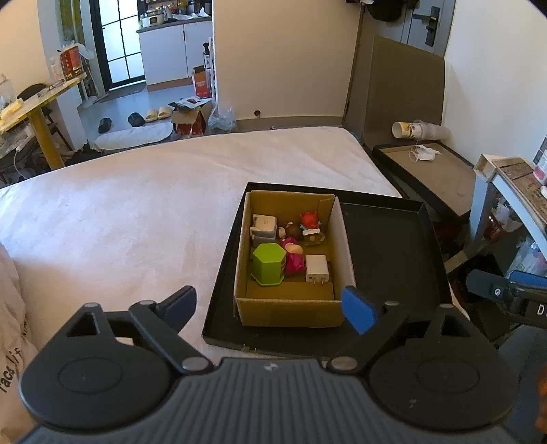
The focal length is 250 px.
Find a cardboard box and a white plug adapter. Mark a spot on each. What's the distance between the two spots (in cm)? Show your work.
Cardboard box: at (291, 304), depth ≈ 26.4 cm
White plug adapter: at (317, 268), depth ≈ 35.8 cm
Gap in the image plane ≈ 5.2 cm
Depth gap = 35.8 − 26.4 = 9.4 cm
Distance = √(gap in the image plane² + depth gap²) = √(5.2² + 9.4²) = 10.7 cm
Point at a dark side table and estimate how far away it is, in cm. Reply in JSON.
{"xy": [431, 171], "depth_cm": 62.8}
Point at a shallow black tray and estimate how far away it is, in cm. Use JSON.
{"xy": [390, 260], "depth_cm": 40.7}
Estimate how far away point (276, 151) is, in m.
0.613
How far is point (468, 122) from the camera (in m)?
0.630
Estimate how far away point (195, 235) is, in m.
0.435
